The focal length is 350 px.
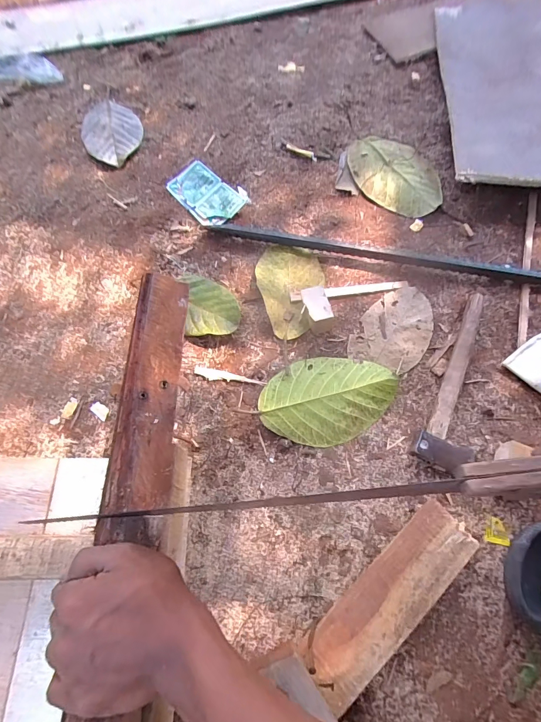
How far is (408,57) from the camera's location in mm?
771

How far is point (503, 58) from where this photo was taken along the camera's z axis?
69.8 centimetres

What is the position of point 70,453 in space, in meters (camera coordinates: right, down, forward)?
(-0.263, 0.122, 0.465)

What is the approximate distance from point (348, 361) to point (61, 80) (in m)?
0.892

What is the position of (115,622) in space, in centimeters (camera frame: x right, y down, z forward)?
(-10.8, 18.3, 24.8)

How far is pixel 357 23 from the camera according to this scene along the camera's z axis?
866mm

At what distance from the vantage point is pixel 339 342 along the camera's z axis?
1.717ft

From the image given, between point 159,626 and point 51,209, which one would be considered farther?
point 51,209

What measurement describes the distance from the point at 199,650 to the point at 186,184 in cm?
66.1

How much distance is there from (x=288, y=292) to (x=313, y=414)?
0.656 ft

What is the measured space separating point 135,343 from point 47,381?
9.03 inches

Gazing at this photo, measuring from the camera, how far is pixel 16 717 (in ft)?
1.077

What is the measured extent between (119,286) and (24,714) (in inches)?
19.92

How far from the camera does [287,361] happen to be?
0.516 meters

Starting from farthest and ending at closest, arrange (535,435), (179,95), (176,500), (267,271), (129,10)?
(129,10) → (179,95) → (267,271) → (535,435) → (176,500)

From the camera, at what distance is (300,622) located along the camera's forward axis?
0.389m

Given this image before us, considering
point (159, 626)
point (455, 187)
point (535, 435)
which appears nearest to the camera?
point (159, 626)

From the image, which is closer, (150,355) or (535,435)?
(150,355)

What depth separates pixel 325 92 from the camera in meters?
0.753

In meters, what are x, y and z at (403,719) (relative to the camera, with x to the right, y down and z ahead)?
(0.133, 0.358, 0.354)

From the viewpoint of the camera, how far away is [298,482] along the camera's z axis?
44.9 centimetres

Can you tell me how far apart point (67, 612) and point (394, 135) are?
857mm
